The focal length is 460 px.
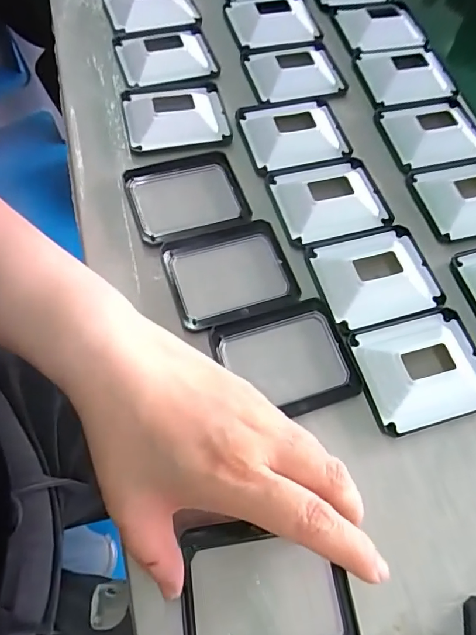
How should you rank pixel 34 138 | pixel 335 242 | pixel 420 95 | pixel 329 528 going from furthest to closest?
1. pixel 34 138
2. pixel 420 95
3. pixel 335 242
4. pixel 329 528

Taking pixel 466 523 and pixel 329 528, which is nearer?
pixel 329 528

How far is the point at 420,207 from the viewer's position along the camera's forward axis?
340 mm

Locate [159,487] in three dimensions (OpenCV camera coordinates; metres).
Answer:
(-0.033, 0.071, 0.192)

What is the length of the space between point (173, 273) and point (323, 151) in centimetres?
15.8

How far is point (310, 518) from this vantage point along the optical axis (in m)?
0.181

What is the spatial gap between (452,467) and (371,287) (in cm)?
11.7

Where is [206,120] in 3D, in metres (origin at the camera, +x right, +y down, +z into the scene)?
(-0.025, -0.155, 0.360)

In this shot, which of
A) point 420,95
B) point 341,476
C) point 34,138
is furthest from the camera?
point 34,138

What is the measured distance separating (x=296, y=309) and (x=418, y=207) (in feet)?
0.432

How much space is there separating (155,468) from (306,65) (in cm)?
35.7

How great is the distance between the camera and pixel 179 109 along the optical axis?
35.6cm

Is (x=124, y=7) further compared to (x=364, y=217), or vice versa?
(x=124, y=7)

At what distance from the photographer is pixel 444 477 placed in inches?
10.24

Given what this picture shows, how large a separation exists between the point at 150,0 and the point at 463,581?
508 mm

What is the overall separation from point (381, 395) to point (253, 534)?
0.355ft

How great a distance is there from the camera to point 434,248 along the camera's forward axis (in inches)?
12.98

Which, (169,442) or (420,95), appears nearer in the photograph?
(169,442)

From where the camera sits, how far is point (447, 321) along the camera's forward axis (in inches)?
11.92

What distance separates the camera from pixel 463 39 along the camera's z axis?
1.883 ft

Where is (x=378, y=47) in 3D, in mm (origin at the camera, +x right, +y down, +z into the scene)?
(130, -249, 421)

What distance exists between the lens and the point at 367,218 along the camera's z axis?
331 mm

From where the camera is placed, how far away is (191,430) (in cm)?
18.9
